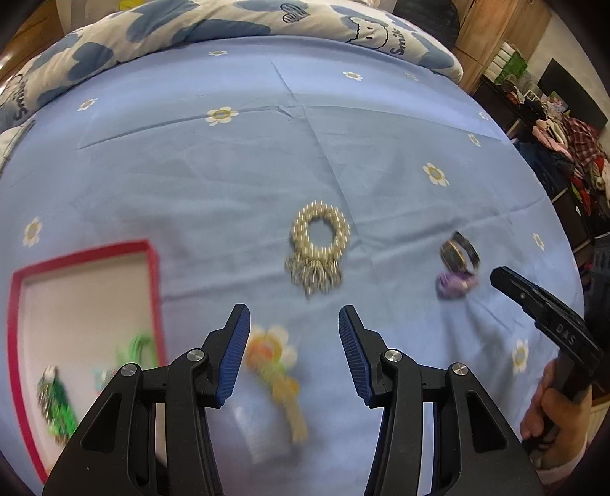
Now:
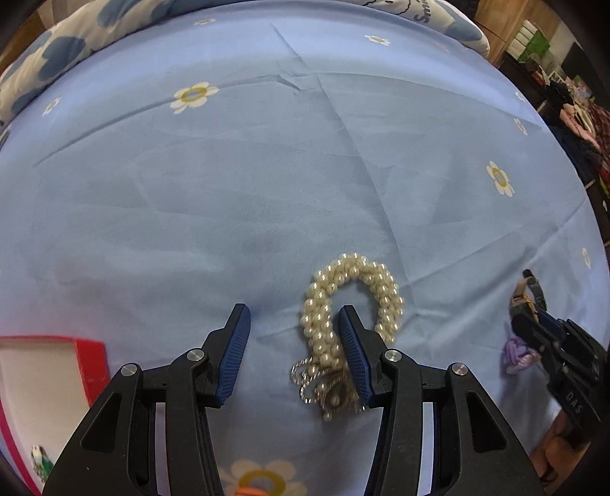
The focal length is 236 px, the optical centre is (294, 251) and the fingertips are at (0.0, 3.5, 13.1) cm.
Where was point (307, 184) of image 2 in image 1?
[294, 170]
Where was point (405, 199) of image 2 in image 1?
[354, 181]
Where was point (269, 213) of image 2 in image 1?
[272, 184]
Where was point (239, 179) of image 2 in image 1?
[254, 165]
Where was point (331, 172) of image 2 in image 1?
[308, 164]
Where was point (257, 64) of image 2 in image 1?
[264, 97]
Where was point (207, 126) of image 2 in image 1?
[234, 136]
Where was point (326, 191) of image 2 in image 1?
[305, 174]
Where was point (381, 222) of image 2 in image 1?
[337, 191]
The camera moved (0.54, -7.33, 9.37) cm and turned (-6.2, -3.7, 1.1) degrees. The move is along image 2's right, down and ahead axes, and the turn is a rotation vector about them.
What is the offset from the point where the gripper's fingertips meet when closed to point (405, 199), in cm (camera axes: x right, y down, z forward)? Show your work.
Match in image 1: (354, 181)
Lens distortion: large, but it has little effect on this depth
With the camera's turn undone = (354, 181) rotated by (6.2, 3.7, -1.1) degrees = (372, 149)
Disparity in y = 149 - 199 = -50 px
Pixels from centre = 149 - 251 = -102 px
Depth = (focal length * move down - pixels from centre * move ahead) / disparity = (236 * (-7.33) - (-102) * 9.37) / (-50) = (-1729.88 - (-955.74)) / (-50) = -774.14 / (-50) = 15.5 cm
Right of the camera ~ 8.1 cm
Down from the camera ~ -3.8 cm
From the fingertips = (right, down, depth) - fingertips = (8.1, -3.8, 15.5) - (0.0, 3.5, 13.1) = (8.1, -7.3, 2.4) cm
If I closed now, would that point be between the fingertips? no
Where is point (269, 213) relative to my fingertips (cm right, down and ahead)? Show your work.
Match in image 1: (272, 184)
Lens distortion: small
With the camera's turn undone = (272, 184) rotated by (6.2, 3.7, -1.1) degrees = (285, 156)
Disparity in y = 156 - 213 = -57 px
Pixels from centre = 156 - 251 = -95 px
Depth = (focal length * move down - pixels from centre * move ahead) / disparity = (236 * (-7.33) - (-95) * 9.37) / (-57) = (-1729.88 - (-890.15)) / (-57) = -839.73 / (-57) = 14.7 cm
Right of the camera = (x - centre x) * depth / focal length = (269 - 294) * 14.7 / 236 = -1.6 cm
Down from the camera = (y - centre y) * depth / focal length = (213 - 251) * 14.7 / 236 = -2.4 cm
From the fingertips = (right, down, depth) - fingertips = (-1.6, -2.4, 14.7) - (0.0, 3.5, 13.1) = (-1.6, -5.9, 1.6) cm
If I closed now, would that point be between the fingertips? no
